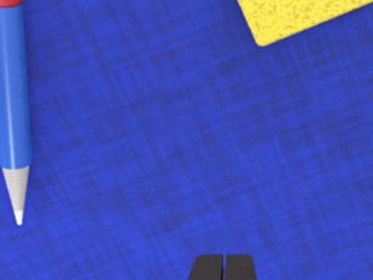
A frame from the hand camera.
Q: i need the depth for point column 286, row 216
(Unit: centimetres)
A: Roughly 53.0 centimetres from the viewpoint.
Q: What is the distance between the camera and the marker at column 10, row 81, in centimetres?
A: The marker at column 10, row 81 sits about 47.7 centimetres away.
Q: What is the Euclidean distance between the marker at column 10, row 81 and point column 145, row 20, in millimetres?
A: Approximately 73 millimetres.
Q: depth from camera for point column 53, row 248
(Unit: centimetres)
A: About 54.0 centimetres from the camera.
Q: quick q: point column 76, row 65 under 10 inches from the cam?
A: No.
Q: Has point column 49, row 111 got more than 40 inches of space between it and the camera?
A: No.
